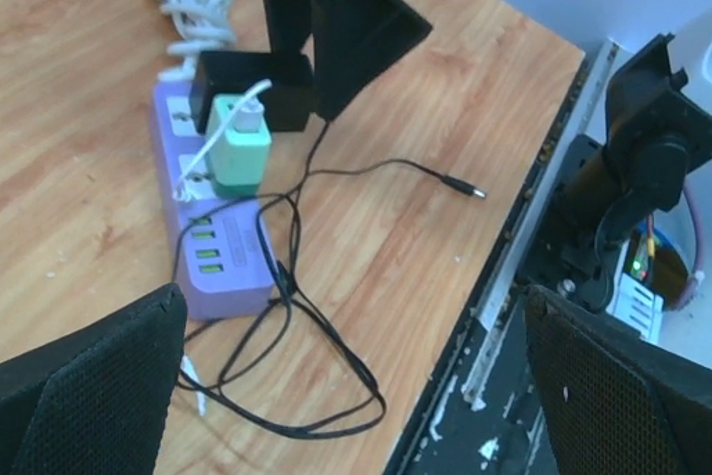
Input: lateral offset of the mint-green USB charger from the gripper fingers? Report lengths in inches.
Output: 2.5 inches to the left.
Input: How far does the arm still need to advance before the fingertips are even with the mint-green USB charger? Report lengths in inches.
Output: 6.0 inches.
